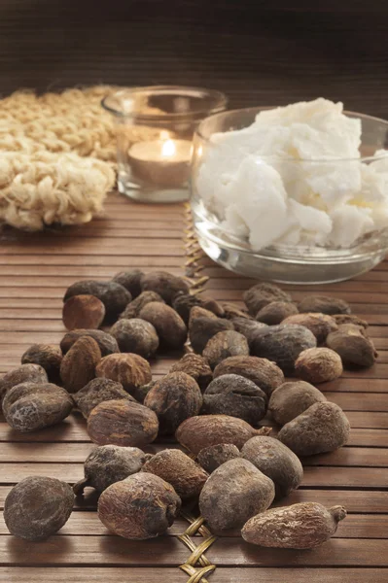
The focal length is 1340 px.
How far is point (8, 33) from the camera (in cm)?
103.9
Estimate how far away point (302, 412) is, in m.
0.60
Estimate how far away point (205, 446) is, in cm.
58.2
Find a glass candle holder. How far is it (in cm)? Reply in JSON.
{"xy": [158, 138], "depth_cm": 86.8}
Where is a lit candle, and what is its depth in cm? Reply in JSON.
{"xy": [160, 161], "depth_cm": 84.8}
